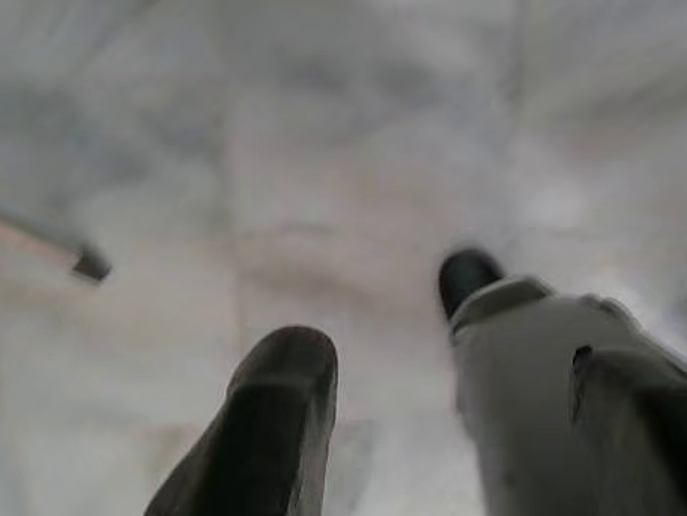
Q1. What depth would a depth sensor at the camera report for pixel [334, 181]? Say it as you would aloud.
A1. Six hundred twelve millimetres.

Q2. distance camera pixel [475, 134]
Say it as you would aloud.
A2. Five hundred ninety-two millimetres.

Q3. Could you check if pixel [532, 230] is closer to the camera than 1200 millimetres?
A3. Yes.

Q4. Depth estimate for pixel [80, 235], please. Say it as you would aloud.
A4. Six hundred forty-six millimetres.

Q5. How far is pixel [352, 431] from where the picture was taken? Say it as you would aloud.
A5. Six hundred thirty-three millimetres.

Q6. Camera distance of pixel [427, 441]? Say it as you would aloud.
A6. Six hundred twenty-four millimetres.

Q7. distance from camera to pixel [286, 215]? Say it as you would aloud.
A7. Six hundred twenty-one millimetres.

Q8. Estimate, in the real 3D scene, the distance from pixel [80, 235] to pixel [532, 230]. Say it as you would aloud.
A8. Four hundred fifty-eight millimetres.

